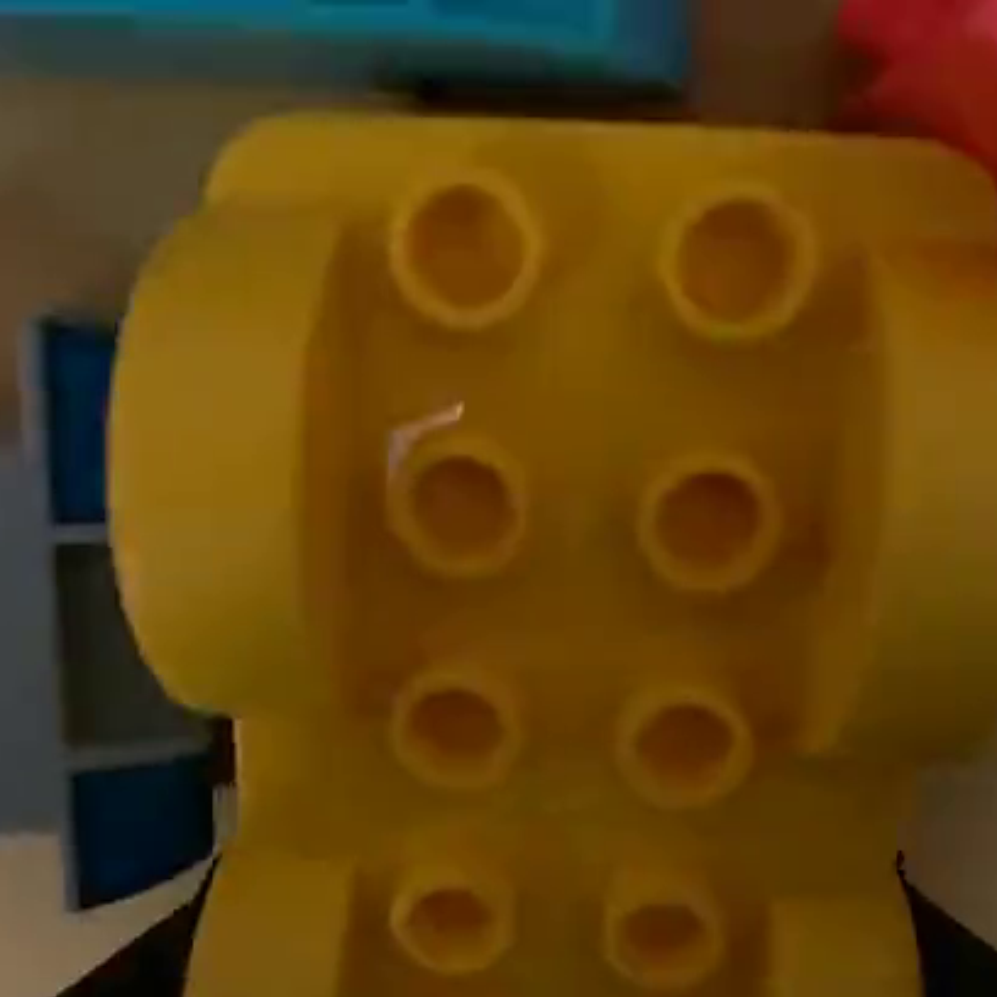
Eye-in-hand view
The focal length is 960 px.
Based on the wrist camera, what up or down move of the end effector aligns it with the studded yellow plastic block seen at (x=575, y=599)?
1.7 in up.
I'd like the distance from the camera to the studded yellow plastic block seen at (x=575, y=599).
2.6 in.
